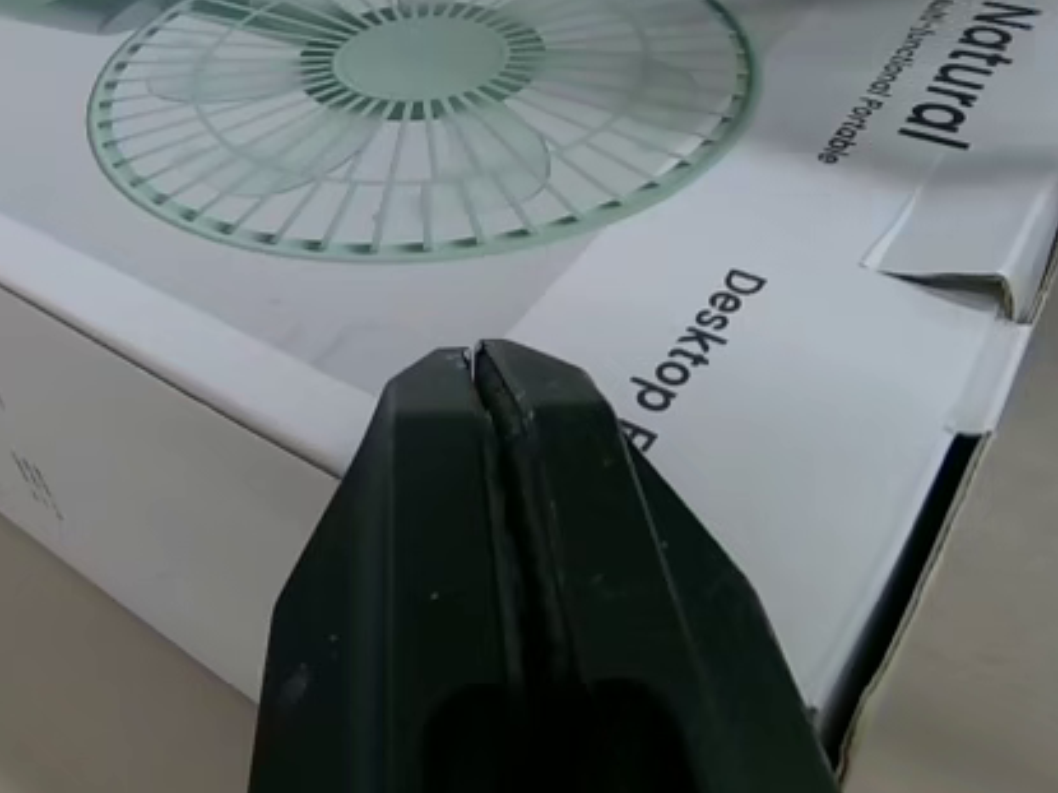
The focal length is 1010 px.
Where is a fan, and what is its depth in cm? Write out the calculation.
Location: (437, 93)
Edge pixels: (89, 126), (749, 68)
Span in the image = √((749 − 89)² + (126 − 68)²) = 663 px
Actual span ≈ 9.9 cm
Depth = focal length × actual span / span in the image = 1010 × 9.9 / 663 = 15.1 cm
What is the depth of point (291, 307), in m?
0.117
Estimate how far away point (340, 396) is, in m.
0.106
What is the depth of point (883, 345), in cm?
10.7
